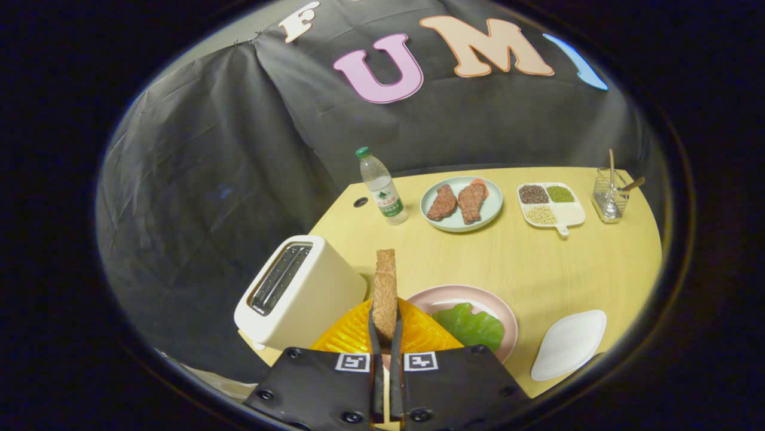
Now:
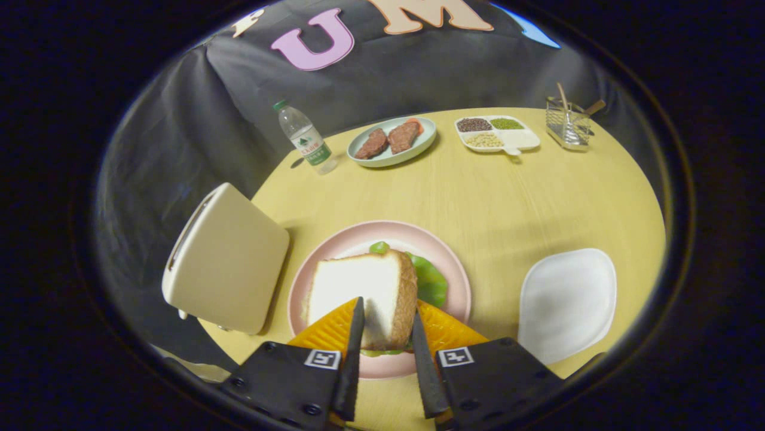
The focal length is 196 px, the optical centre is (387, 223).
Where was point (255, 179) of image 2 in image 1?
[313, 210]
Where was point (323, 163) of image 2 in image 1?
[396, 215]
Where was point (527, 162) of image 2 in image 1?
[571, 238]
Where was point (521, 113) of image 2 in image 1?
[571, 176]
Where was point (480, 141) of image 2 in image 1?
[538, 216]
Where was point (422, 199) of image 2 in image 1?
[488, 268]
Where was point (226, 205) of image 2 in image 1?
[324, 259]
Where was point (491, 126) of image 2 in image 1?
[548, 197]
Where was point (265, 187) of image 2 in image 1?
[325, 221]
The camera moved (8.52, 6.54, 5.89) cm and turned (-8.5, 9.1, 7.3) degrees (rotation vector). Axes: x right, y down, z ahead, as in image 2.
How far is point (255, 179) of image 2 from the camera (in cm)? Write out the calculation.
In image 1: (313, 210)
Lens distortion: too large to triangulate
Estimated depth ≈ 68.1 cm
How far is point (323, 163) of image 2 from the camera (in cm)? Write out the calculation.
In image 1: (396, 215)
Lens distortion: too large to triangulate
Estimated depth ≈ 41.6 cm
